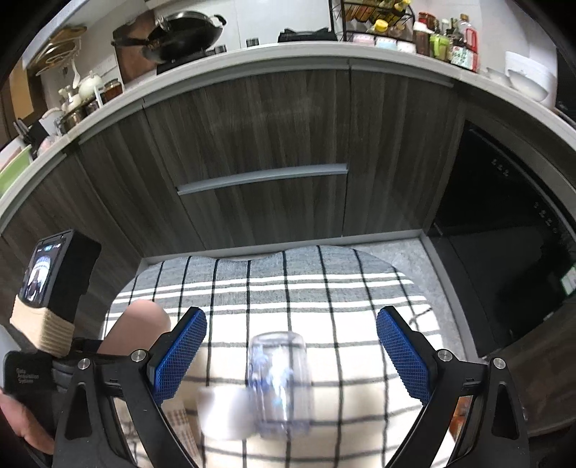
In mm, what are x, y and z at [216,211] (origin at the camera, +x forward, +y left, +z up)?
(774, 275, 131)

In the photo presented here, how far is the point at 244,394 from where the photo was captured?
197 mm

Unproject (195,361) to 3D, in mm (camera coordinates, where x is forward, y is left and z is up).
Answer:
(268, 138, -164)

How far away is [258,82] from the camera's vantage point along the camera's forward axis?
45.3 cm

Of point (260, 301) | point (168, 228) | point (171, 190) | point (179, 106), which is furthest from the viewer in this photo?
point (168, 228)

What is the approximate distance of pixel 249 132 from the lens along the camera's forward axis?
56.4 centimetres

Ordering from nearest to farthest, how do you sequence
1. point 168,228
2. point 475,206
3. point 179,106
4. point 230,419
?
point 230,419 < point 179,106 < point 475,206 < point 168,228

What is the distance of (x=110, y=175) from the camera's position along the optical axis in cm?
58.7

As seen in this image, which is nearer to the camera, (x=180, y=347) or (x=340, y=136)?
(x=180, y=347)

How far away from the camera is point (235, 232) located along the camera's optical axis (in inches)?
33.84

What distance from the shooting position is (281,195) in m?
0.74

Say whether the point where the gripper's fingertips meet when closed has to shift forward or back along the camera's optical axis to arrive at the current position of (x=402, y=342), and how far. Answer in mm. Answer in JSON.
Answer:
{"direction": "back", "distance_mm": 47}

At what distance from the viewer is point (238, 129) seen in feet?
1.81

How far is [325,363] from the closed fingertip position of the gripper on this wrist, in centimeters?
17.7

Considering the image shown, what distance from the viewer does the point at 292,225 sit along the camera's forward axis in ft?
2.79

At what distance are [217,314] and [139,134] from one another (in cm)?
60.7

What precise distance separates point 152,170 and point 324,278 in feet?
2.17

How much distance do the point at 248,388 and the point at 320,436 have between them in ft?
0.36

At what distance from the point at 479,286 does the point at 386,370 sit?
1.893 feet

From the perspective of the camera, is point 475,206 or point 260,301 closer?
point 260,301

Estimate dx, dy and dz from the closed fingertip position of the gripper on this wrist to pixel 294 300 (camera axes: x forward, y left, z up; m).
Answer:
(0.194, -0.003, -0.042)

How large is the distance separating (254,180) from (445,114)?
2.250ft

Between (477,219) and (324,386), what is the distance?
26.72 inches

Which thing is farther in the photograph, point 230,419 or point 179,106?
point 179,106

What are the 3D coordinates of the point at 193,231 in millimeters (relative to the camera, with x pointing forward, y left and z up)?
(841, 396, 64)

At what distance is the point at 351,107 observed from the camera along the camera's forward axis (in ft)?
1.69

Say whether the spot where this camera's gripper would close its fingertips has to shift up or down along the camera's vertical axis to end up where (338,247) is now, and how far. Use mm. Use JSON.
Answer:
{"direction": "up", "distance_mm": 36}
